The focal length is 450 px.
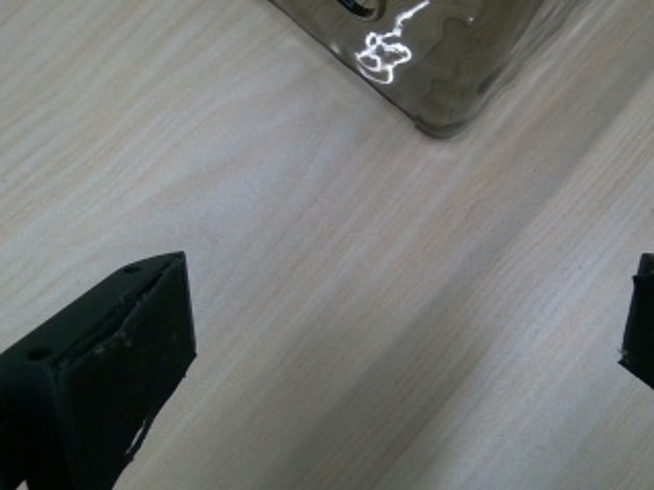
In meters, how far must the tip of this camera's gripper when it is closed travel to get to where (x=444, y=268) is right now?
0.03

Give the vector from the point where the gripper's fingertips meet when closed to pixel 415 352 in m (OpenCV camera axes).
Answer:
(0.008, 0.026, 0.024)

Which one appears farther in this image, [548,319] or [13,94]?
[13,94]

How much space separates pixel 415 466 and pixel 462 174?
0.09 metres

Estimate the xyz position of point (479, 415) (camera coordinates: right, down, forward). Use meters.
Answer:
(0.047, 0.052, 0.132)

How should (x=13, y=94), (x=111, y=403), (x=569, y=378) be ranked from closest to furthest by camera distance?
(x=111, y=403) → (x=569, y=378) → (x=13, y=94)

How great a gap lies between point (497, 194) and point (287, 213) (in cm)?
7.1

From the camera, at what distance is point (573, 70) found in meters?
0.15

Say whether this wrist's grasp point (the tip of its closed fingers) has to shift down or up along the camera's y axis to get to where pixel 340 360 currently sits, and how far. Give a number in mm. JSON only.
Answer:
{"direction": "down", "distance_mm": 28}

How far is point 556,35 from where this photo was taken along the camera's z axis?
0.16 meters

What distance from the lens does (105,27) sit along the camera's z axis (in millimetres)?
165

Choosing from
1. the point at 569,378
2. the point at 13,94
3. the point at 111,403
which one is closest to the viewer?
the point at 111,403

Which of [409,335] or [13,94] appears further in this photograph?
[13,94]

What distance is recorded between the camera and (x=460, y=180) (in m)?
0.15

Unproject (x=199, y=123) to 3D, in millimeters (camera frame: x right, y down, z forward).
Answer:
(-43, -41, 156)

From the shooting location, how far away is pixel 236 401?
0.14 meters

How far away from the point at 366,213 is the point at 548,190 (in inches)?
2.47

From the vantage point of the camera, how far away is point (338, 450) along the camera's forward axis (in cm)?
13.2

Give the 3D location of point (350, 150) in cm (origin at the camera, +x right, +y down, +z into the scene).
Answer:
(0.8, -3.2, 15.1)

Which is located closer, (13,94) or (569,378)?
(569,378)

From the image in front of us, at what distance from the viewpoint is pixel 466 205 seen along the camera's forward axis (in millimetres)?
145

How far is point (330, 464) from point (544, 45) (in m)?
0.16

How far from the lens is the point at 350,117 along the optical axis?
0.504 feet

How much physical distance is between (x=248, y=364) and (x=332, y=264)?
4.0 centimetres

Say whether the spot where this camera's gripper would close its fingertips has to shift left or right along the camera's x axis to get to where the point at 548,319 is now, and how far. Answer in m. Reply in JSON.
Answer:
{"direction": "right", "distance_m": 0.051}

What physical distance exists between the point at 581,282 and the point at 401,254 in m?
0.06

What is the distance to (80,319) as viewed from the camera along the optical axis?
0.07 meters
